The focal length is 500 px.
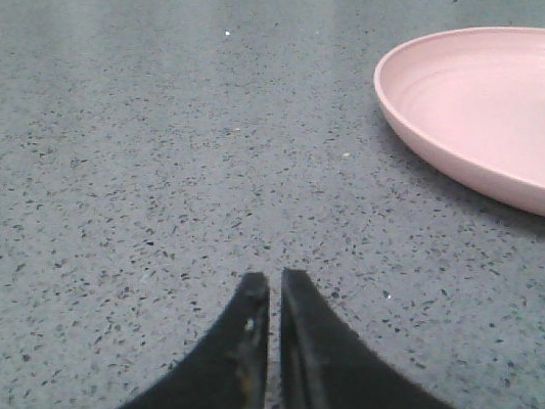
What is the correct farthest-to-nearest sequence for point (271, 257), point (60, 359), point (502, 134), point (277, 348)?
1. point (502, 134)
2. point (271, 257)
3. point (60, 359)
4. point (277, 348)

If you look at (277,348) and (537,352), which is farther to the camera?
(537,352)

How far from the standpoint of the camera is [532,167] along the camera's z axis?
0.793 ft

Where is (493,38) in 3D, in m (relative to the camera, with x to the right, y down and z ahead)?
(0.145, -0.109, 0.330)

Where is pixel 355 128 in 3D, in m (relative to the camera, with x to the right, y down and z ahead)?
(0.046, -0.042, 0.278)

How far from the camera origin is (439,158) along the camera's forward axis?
216 millimetres

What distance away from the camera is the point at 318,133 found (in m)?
0.273

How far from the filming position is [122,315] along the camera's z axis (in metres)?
0.170

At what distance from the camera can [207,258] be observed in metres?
0.193

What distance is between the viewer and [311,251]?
0.197 metres

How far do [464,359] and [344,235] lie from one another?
0.214ft

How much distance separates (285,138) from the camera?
0.878ft

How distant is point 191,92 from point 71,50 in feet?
0.395

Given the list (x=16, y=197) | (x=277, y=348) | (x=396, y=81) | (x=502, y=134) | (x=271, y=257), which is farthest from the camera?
(x=396, y=81)

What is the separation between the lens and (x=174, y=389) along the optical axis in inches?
2.62

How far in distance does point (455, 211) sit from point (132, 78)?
22.2 centimetres

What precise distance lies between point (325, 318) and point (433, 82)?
25.6 cm

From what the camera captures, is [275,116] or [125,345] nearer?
[125,345]

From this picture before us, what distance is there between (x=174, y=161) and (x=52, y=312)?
100 mm

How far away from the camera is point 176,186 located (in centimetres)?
23.1

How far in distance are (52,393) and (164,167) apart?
4.77 inches

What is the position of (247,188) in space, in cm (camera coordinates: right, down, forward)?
(-1.1, -0.7, 23.0)

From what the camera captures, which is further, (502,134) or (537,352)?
(502,134)
